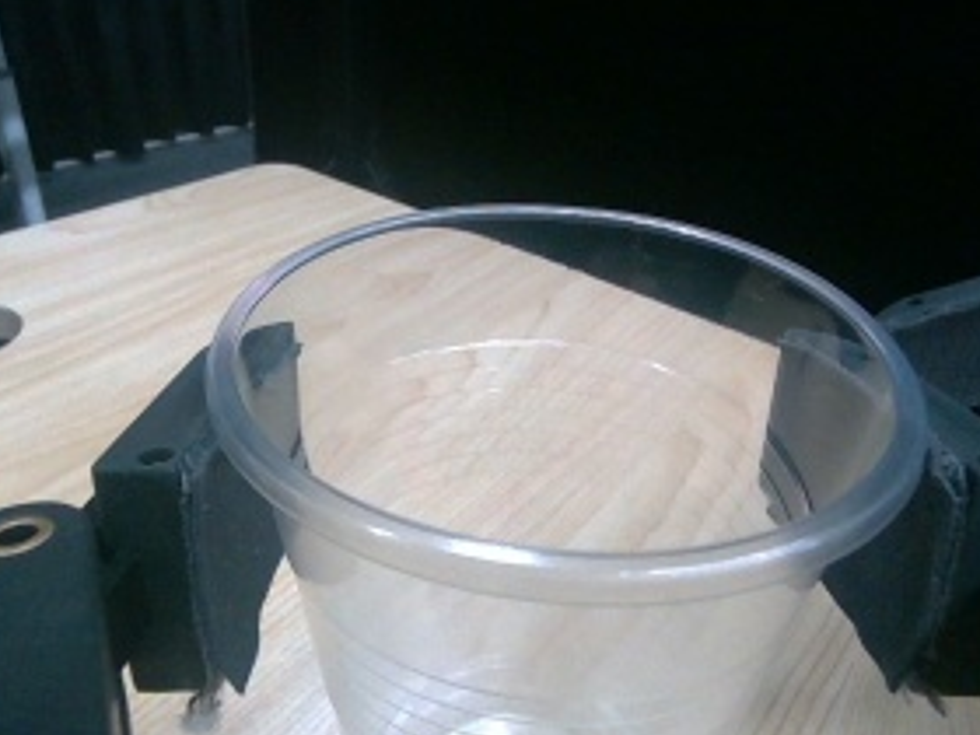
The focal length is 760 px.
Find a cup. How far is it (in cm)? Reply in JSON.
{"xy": [446, 470], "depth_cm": 13.6}
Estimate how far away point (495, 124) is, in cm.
112.5
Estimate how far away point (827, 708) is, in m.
0.201
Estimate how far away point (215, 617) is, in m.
0.074
